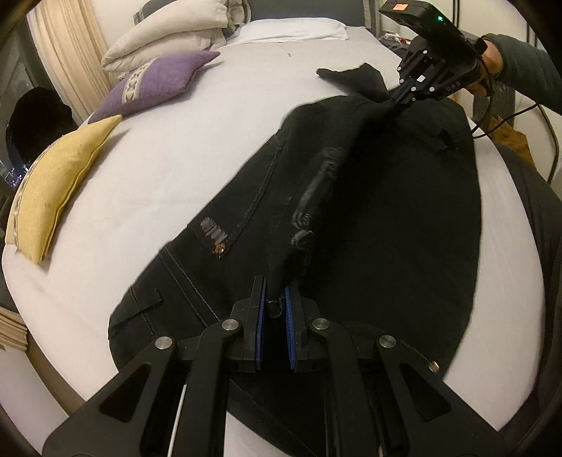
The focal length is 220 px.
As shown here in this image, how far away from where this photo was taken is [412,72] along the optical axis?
0.18m

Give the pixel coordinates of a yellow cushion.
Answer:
[52, 190]

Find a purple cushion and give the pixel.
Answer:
[154,81]

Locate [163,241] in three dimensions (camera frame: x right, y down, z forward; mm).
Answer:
(-143, 19, 251)

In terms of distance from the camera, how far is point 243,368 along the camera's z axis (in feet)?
0.20

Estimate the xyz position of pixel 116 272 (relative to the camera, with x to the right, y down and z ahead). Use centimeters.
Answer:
(-21.9, 6.3, 23.4)

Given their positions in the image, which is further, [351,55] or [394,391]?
[351,55]

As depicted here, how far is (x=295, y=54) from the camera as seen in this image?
65.4 centimetres

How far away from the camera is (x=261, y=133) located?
342mm

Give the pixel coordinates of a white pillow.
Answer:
(292, 29)

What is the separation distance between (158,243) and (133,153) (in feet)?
0.95

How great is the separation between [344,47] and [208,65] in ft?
2.08

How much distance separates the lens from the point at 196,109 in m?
0.45

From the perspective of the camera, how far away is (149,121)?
475 mm

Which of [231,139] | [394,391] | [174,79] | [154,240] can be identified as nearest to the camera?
[394,391]

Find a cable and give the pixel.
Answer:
[556, 144]

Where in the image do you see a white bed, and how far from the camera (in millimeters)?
[196, 155], 337 millimeters

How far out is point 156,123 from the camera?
0.46 metres

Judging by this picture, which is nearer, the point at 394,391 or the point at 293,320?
the point at 394,391

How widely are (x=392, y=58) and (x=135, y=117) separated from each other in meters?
1.03

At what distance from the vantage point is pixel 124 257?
246 millimetres

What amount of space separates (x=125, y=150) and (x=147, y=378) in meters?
0.54
